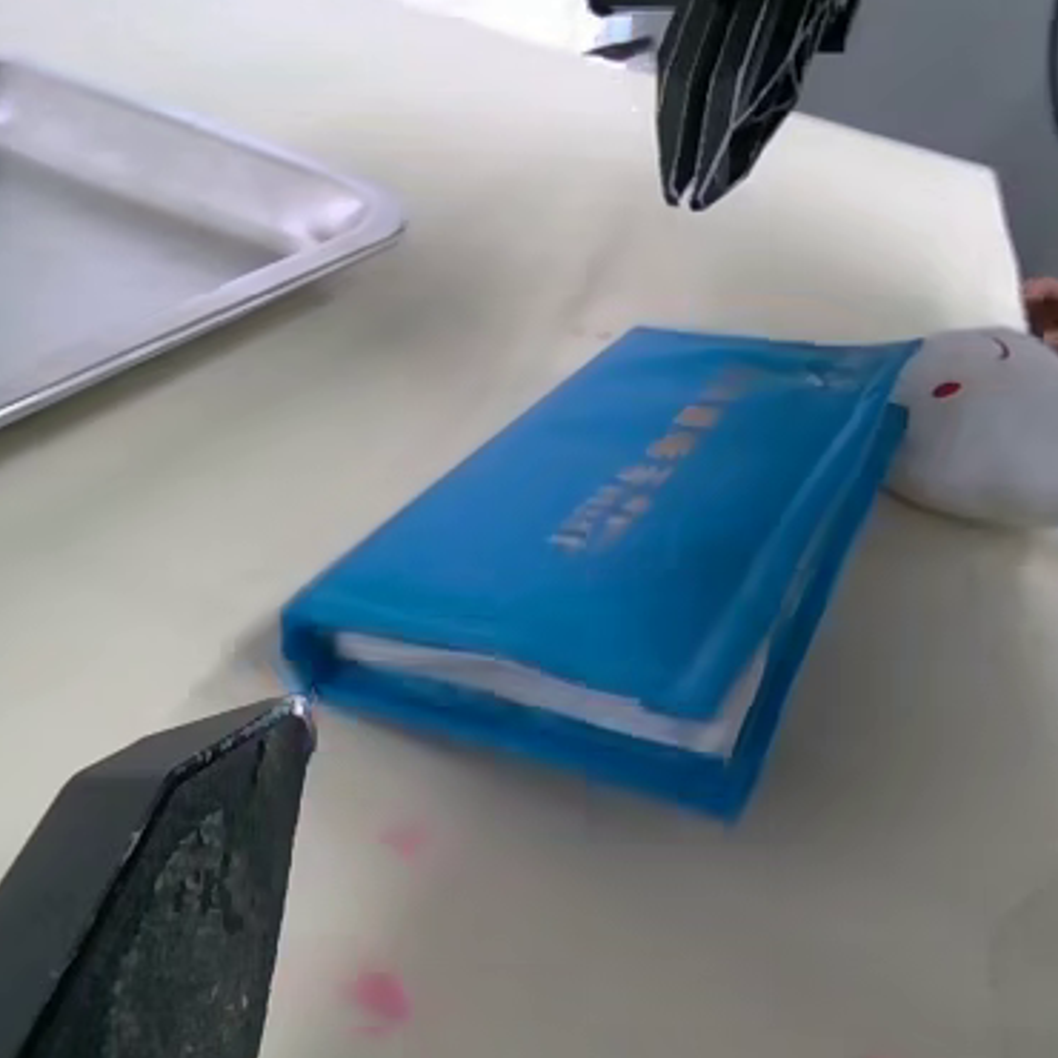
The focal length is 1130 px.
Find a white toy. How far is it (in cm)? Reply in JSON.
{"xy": [1007, 444], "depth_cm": 28.8}
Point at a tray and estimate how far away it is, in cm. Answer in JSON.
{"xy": [67, 244], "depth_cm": 35.3}
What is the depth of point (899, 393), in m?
0.302
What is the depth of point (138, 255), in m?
0.354
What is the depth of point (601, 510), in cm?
22.9
